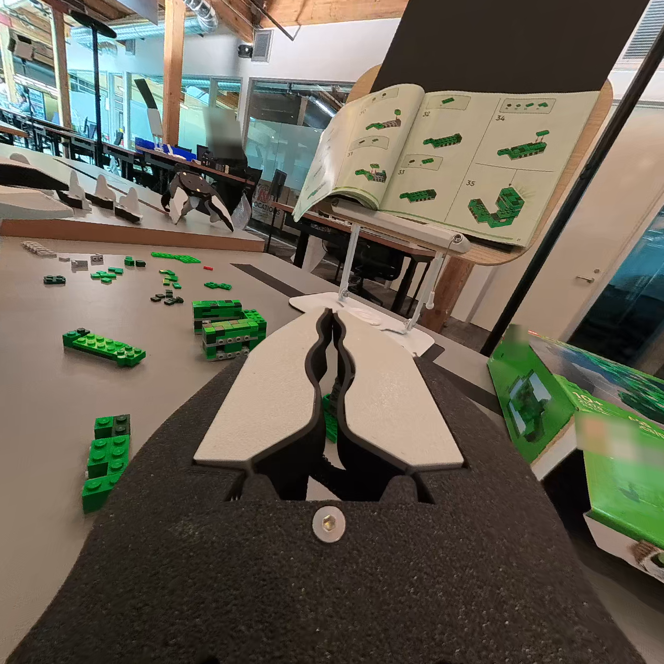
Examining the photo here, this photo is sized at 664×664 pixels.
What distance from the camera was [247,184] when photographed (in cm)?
314.0

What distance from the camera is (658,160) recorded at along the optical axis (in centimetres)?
243.8

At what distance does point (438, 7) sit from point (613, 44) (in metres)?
0.23

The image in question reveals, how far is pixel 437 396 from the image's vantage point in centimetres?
8.0

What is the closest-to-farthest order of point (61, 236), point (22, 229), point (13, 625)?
point (13, 625) → point (22, 229) → point (61, 236)

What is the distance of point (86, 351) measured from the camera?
222mm

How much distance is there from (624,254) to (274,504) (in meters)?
3.87

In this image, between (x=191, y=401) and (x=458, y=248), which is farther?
(x=458, y=248)

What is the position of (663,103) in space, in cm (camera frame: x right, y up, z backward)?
(279.2, 192.9, -234.9)

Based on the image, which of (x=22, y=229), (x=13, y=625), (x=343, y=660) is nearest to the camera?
(x=343, y=660)

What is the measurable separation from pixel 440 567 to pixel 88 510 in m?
0.16

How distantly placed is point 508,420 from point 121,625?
346 mm

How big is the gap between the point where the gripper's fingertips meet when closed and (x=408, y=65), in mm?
469

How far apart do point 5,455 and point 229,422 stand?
164 mm

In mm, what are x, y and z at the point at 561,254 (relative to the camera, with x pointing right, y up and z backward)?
(2404, 817, -2919)

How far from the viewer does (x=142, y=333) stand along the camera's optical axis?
0.889 feet

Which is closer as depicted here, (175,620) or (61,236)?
(175,620)

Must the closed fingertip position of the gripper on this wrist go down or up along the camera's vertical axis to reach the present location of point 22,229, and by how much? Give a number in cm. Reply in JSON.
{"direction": "up", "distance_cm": 13.5}

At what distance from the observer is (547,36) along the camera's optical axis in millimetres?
327

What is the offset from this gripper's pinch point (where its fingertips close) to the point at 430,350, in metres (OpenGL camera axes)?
(0.158, -0.040, -0.304)

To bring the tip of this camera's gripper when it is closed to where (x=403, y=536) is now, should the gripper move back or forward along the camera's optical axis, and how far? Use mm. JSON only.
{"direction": "back", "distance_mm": 95}

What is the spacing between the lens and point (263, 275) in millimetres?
559

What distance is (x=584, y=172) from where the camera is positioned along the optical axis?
42.73 inches

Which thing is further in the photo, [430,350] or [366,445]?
[430,350]

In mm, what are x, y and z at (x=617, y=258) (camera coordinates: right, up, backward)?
(2752, 711, -2682)

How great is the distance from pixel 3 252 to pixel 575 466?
0.61 metres

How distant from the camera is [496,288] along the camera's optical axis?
10.957 ft
